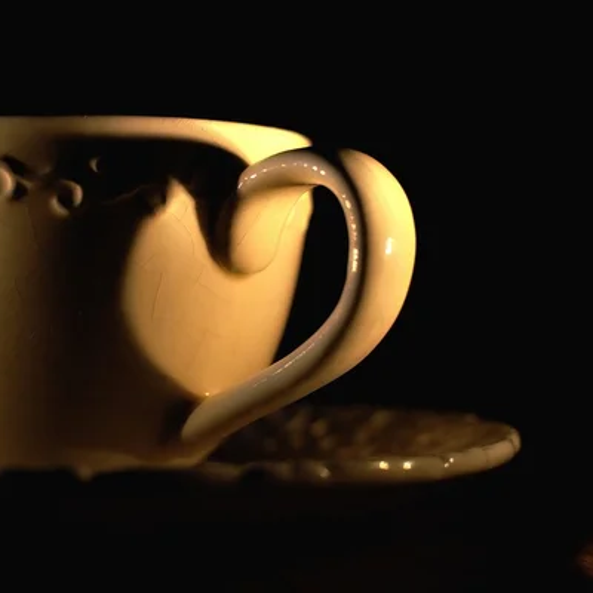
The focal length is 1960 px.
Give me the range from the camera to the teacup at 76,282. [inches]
approximately 14.7 inches
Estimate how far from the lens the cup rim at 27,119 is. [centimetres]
approximately 37.2 centimetres
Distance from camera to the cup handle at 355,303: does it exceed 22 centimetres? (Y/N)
Y
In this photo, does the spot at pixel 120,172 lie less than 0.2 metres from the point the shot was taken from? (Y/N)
N
